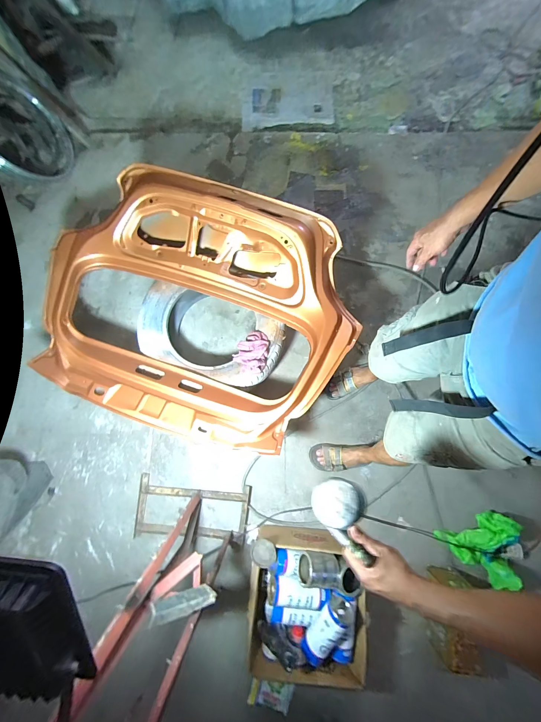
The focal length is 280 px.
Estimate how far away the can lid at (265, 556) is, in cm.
95.4
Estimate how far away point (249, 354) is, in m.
1.070
